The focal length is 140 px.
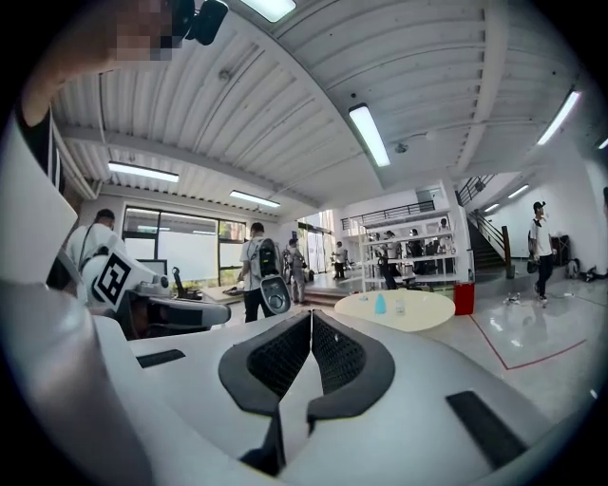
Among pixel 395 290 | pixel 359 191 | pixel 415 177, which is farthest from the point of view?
pixel 359 191

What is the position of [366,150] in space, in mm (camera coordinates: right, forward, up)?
(851, 1896, 1402)

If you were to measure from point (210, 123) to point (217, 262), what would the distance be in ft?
11.82

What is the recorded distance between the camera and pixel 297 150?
203.9cm

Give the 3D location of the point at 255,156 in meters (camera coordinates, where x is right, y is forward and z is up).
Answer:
(-0.907, 2.050, 1.403)

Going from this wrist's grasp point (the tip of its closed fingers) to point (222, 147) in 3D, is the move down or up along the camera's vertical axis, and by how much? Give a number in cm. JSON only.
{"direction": "up", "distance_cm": 146.7}

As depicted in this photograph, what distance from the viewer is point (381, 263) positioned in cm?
234.9

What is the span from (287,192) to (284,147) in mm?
1368

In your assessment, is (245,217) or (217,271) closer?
(217,271)

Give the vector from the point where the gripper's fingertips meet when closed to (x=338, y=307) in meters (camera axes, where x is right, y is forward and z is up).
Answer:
(0.257, 1.090, -0.529)

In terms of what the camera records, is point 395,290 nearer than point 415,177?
Yes

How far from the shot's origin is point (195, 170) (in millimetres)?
2070

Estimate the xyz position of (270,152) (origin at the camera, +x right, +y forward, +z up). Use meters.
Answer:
(-0.639, 2.012, 1.422)

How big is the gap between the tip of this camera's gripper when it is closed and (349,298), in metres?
1.49

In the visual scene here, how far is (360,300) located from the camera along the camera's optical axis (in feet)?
4.28

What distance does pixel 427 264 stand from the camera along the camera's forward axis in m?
2.88

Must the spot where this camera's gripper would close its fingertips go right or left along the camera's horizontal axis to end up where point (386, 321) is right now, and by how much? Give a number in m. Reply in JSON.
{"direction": "right", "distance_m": 0.491}

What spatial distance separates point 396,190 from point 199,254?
17.890 ft

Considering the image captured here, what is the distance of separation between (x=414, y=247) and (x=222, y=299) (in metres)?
4.15

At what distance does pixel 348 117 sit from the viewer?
55.39 inches

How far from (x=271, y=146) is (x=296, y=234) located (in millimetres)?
4025

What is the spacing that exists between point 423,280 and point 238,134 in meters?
3.83

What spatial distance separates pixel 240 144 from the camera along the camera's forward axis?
174.9 cm

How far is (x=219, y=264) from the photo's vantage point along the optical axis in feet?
12.55

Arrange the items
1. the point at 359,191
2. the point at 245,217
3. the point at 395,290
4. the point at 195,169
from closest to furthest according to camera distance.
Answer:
the point at 395,290 → the point at 195,169 → the point at 359,191 → the point at 245,217

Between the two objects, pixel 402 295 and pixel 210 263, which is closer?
pixel 402 295

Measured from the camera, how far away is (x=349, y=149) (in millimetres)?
2057
